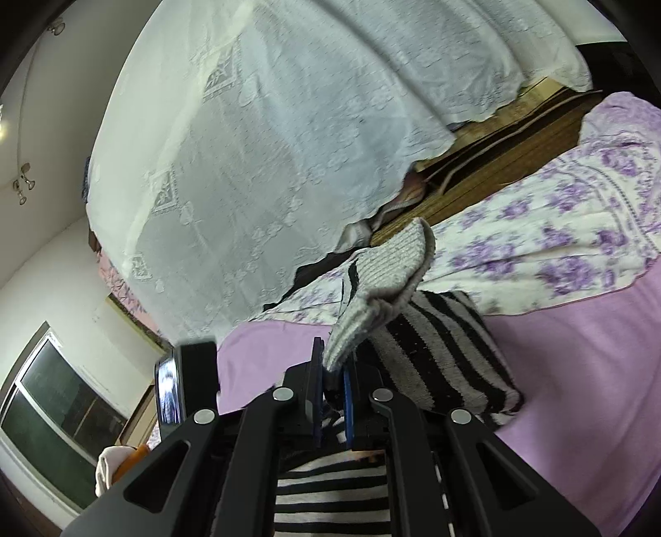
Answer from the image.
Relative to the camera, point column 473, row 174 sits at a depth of 43 cm.
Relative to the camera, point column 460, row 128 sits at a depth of 38 cm.
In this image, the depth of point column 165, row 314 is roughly 105 cm.
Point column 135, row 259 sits 89 cm from the camera.
